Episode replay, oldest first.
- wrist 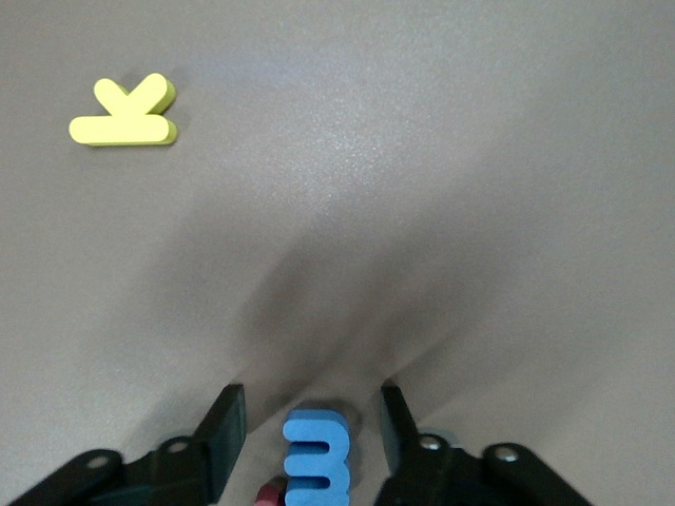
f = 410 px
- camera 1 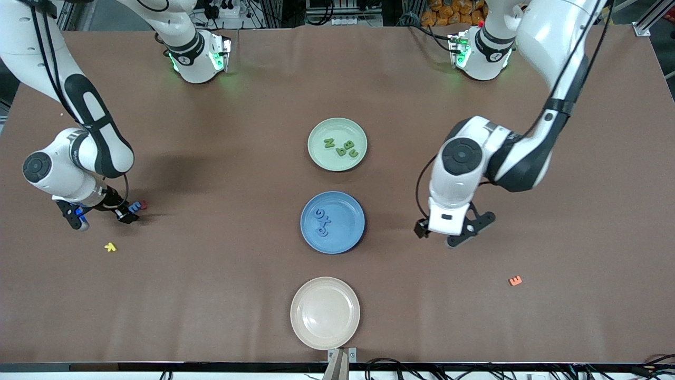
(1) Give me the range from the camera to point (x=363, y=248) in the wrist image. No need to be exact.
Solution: approximately 146 mm
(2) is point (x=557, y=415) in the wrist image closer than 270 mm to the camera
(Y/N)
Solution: Y
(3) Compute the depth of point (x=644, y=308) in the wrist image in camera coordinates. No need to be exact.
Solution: approximately 147 mm
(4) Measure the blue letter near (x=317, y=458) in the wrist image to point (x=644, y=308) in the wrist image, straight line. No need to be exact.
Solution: approximately 131 mm
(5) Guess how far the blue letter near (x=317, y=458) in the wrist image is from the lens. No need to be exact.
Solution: approximately 147 mm
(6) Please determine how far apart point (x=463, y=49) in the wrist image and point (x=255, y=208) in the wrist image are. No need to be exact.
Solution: approximately 90 mm
